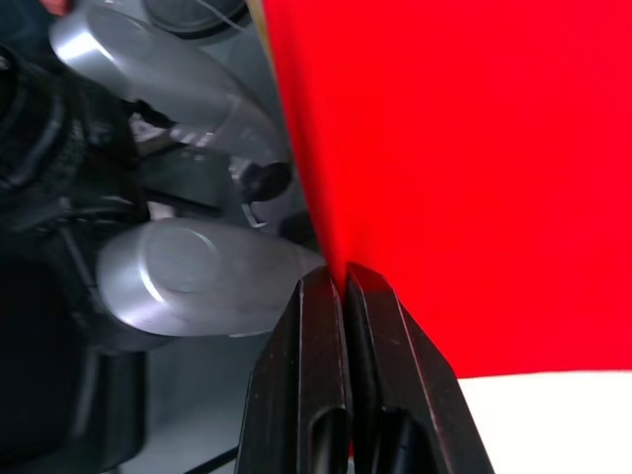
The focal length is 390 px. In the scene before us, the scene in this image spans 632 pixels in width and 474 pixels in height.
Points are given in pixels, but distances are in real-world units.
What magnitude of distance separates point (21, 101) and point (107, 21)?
0.14 metres

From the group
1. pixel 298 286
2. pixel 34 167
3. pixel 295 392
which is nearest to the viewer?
pixel 295 392

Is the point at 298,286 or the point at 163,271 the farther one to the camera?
the point at 163,271

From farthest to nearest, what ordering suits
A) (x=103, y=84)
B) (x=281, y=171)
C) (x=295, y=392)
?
(x=281, y=171) → (x=103, y=84) → (x=295, y=392)

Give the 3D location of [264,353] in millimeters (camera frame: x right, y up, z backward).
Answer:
(-9, -21, -68)

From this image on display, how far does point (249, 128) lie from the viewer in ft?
1.77

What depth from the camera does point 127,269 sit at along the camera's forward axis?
272 mm

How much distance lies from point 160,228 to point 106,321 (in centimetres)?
8.2

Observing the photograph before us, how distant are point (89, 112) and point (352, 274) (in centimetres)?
30.0

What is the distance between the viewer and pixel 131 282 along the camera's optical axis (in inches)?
10.65

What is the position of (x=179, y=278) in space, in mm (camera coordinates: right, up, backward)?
(-100, -33, -283)

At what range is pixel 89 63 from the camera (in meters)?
0.33

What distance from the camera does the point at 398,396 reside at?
0.193 feet

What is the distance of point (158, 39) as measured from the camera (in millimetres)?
393

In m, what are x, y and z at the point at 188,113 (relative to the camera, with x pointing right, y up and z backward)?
(-0.147, 0.139, -0.442)

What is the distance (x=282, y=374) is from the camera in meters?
0.06

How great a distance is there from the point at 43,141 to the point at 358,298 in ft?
0.93

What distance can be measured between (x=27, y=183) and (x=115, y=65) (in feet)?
0.47

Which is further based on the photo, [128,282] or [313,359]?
[128,282]

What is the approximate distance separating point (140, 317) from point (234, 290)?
0.240ft

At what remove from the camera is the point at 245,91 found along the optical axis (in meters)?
0.50

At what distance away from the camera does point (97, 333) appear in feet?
0.99

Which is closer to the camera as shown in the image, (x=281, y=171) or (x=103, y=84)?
(x=103, y=84)
